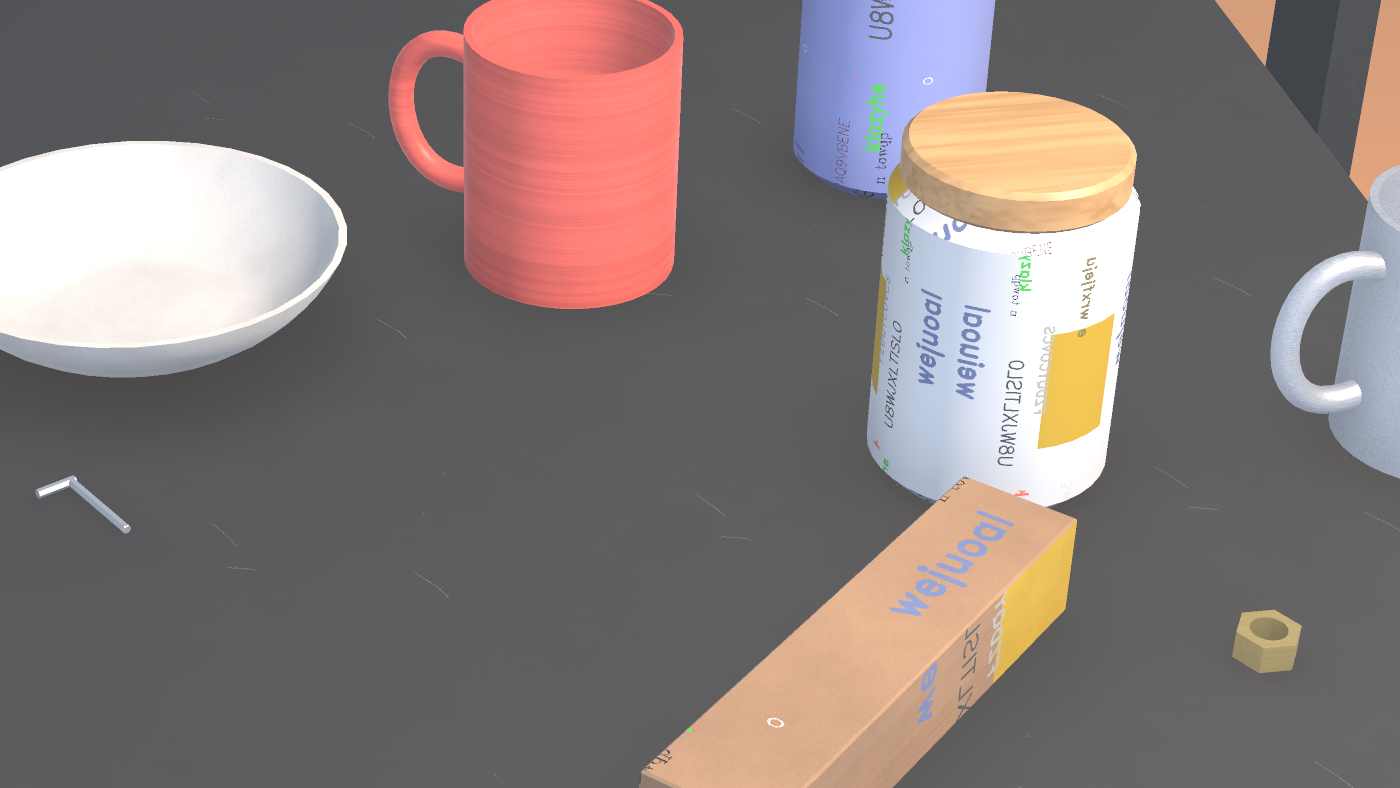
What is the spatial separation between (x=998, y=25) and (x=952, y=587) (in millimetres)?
503

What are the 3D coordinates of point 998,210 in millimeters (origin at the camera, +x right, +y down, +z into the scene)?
(96, -59, 929)

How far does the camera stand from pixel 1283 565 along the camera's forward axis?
97.5 cm

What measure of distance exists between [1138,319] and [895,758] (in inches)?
12.07

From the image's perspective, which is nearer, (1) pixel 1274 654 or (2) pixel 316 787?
(2) pixel 316 787

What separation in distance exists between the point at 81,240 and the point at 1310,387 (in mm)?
464

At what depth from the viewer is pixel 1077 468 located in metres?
0.988

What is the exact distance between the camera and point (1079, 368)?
0.963m

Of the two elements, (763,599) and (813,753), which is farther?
(763,599)

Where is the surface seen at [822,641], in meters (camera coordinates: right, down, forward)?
(0.037, 0.074, 0.866)

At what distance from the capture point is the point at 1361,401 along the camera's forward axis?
3.360 feet

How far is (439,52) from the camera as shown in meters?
1.107

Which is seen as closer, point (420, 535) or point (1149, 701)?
point (1149, 701)

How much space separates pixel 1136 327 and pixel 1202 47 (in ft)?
0.865

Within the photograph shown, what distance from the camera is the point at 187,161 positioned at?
1124 mm

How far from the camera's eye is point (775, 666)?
85.5 cm

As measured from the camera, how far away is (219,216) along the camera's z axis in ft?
3.669
